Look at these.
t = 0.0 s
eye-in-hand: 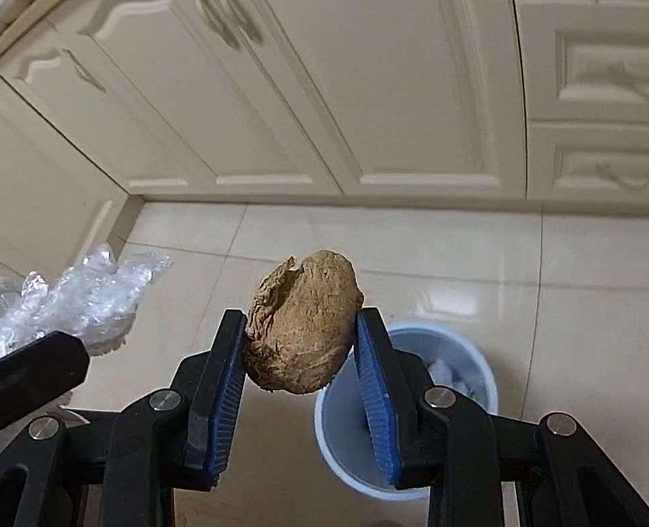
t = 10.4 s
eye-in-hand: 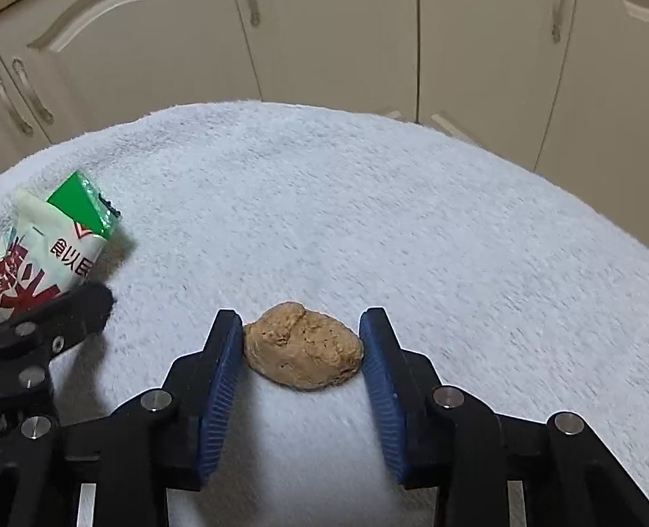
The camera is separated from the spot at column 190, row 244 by 6 inches.
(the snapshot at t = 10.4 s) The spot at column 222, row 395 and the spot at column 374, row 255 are 3 inches apart.
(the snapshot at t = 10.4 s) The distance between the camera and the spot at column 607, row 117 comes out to 21 inches.
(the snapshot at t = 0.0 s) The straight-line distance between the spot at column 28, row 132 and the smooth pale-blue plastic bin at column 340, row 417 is 41 inches.
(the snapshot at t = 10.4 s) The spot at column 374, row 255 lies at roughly 5 inches from the camera.
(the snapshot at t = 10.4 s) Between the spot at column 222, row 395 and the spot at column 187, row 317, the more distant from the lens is the spot at column 187, row 317.
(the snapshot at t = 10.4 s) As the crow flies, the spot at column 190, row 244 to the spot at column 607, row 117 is 27 inches.
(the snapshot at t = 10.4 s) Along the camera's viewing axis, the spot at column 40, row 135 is 23 inches out.
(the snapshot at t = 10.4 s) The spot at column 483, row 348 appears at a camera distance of 5 inches.
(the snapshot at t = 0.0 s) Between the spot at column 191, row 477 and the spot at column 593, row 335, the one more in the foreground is the spot at column 191, row 477.
